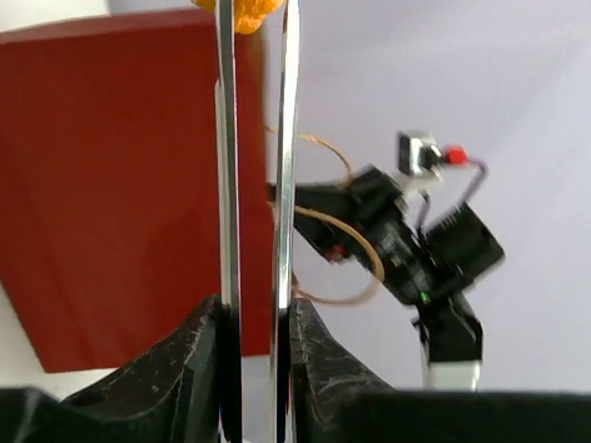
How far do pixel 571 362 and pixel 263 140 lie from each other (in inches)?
31.93

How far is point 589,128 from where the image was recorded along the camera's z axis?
0.80 m

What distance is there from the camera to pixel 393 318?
2.902 feet

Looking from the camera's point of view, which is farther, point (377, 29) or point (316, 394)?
point (377, 29)

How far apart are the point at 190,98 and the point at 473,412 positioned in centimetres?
31.8

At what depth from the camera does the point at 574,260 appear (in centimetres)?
84.6

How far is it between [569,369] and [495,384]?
0.13 meters

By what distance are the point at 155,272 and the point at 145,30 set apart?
189 millimetres

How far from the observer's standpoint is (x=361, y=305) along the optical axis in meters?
0.88

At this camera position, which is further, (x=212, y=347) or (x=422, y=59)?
(x=422, y=59)

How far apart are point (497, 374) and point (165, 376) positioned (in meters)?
0.95

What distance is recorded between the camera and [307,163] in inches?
33.38

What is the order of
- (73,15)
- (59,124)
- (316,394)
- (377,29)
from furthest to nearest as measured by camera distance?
(377,29), (73,15), (59,124), (316,394)

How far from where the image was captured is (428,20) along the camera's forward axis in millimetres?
780

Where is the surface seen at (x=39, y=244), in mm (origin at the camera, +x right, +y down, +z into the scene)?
(-219, 20, 411)

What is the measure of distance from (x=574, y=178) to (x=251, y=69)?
2.248ft

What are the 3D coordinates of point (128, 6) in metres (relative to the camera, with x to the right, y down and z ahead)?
(-0.270, -0.346, 0.801)

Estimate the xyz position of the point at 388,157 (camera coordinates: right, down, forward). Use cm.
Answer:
(15.4, -10.6, 83.1)

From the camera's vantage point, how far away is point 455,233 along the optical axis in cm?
51.2

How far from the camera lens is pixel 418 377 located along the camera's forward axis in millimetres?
912

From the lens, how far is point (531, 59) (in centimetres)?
78.1

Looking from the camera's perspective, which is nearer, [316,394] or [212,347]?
[316,394]

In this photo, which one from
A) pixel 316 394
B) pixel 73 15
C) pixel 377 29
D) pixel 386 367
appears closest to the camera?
pixel 316 394
